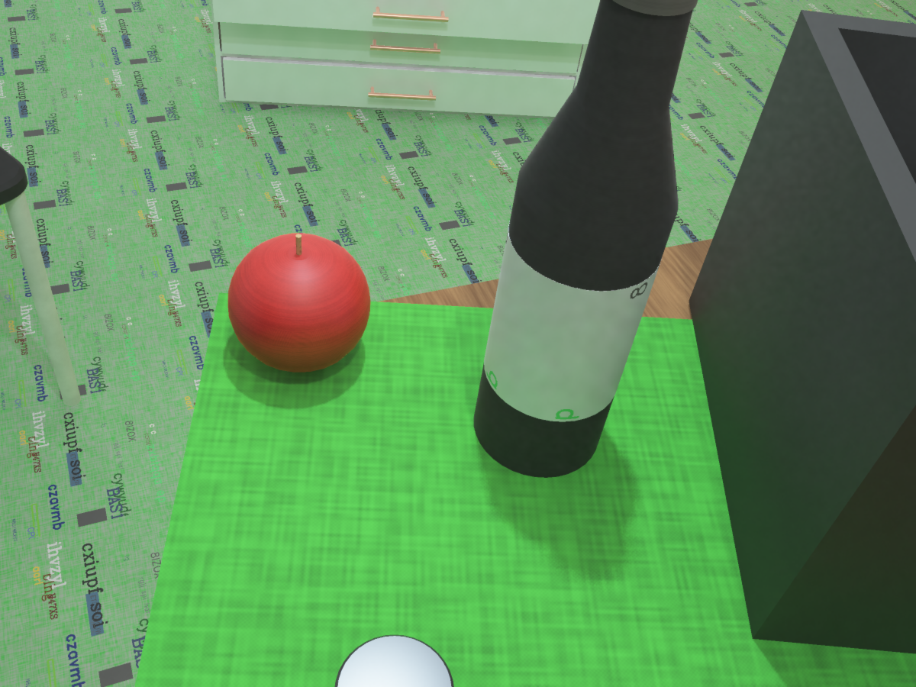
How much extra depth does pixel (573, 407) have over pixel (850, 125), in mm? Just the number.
52
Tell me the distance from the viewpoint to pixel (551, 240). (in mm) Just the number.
335
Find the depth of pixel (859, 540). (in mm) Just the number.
328
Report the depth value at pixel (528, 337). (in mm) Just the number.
370
